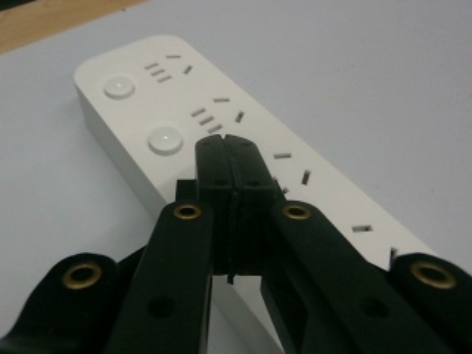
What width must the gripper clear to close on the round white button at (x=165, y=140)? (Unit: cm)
1.4cm.
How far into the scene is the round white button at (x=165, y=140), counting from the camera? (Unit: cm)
13.7cm.
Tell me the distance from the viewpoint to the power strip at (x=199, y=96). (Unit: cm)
15.6cm.
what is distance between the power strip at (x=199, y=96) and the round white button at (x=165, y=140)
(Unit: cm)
3.4cm.
